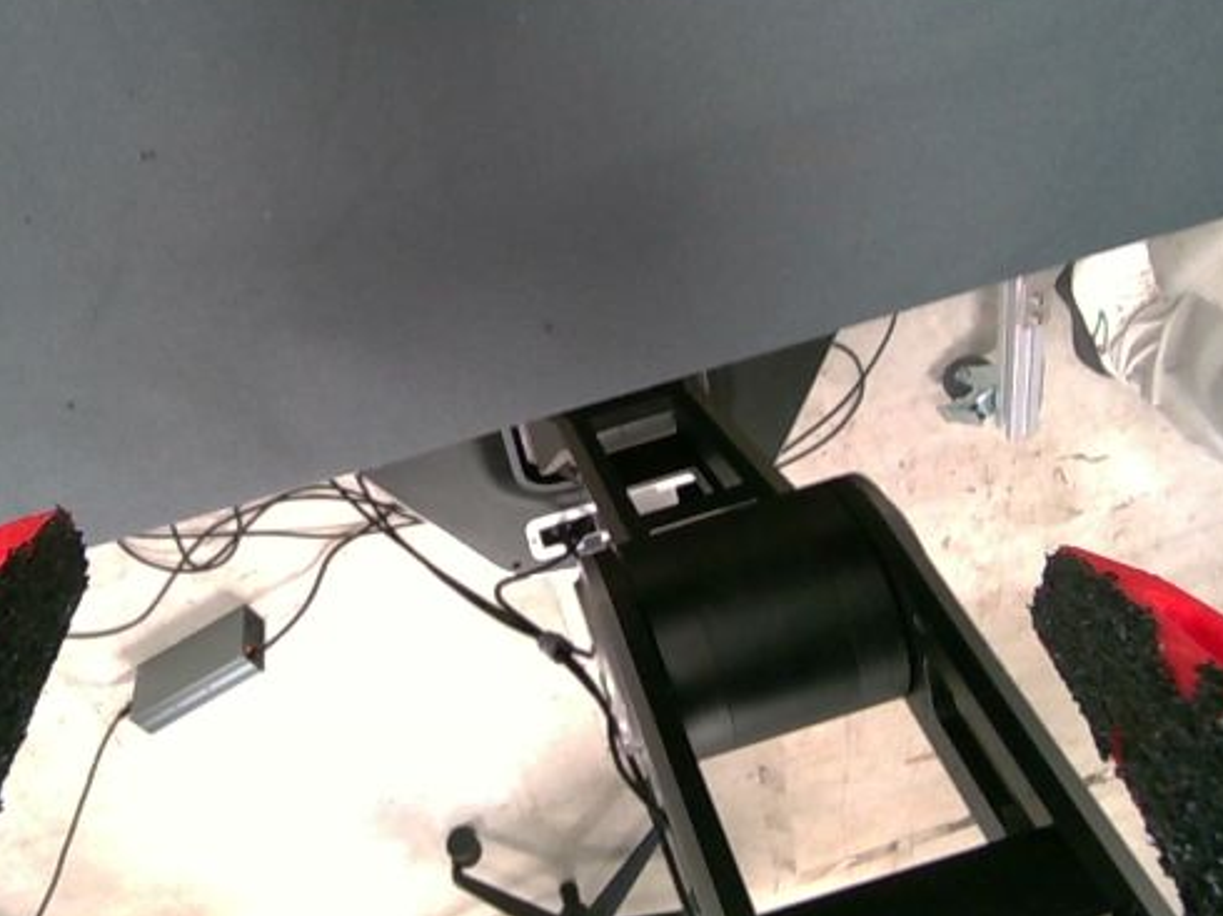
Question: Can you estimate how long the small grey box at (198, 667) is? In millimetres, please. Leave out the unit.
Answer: 231

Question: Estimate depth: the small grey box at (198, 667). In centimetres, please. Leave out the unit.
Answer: 139.7

